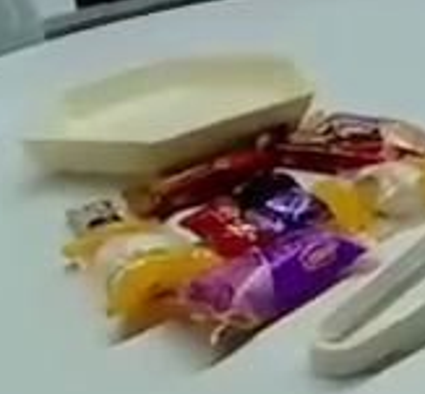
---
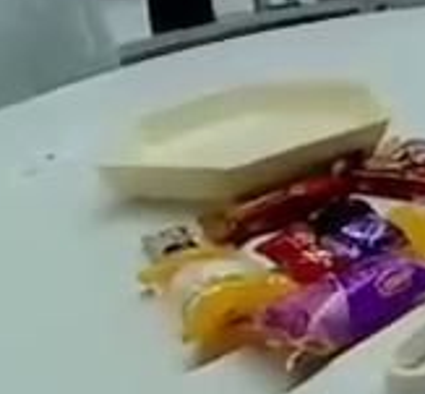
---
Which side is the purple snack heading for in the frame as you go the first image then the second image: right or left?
Right

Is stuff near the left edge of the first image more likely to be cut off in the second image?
No

